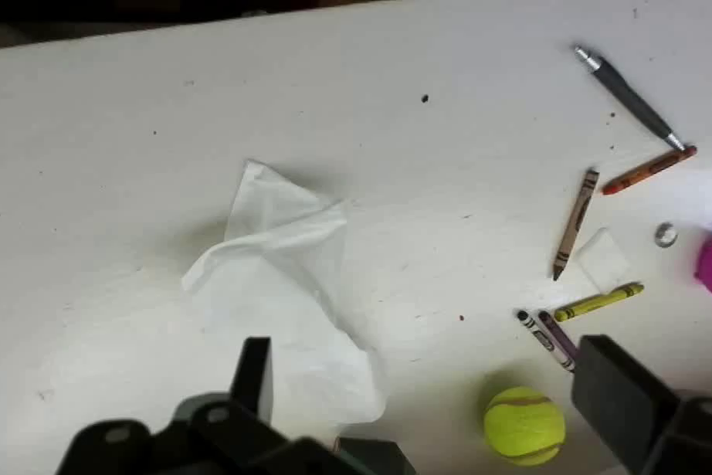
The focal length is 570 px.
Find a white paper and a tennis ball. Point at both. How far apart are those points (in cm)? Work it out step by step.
White paper: at (262, 280), depth ~ 36.7 cm
Tennis ball: at (523, 418), depth ~ 44.6 cm
Difference across the image ~ 22.5 cm
Depth difference = 44.6 - 36.7 = 7.9 cm
Distance = sqrt(difference across the image**2 + depth difference**2) = sqrt(22.5**2 + 7.9**2) = 23.8 cm
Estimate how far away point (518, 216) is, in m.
0.446
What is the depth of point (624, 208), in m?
0.469
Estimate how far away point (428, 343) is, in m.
0.460
